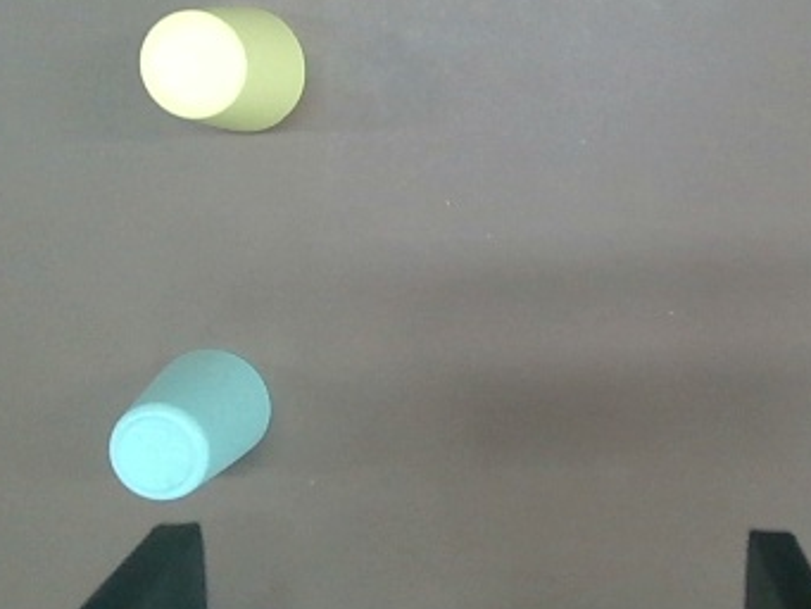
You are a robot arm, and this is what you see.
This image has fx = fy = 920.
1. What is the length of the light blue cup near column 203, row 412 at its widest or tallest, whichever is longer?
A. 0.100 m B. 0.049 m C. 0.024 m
A
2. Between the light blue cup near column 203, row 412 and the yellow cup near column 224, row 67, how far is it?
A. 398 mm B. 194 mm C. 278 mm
B
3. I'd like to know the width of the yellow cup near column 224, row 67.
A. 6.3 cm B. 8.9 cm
A
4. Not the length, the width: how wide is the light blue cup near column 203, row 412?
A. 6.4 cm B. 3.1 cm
A
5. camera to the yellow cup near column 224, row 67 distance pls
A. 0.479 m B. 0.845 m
A
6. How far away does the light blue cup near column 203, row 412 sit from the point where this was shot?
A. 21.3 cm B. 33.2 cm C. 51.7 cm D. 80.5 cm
C
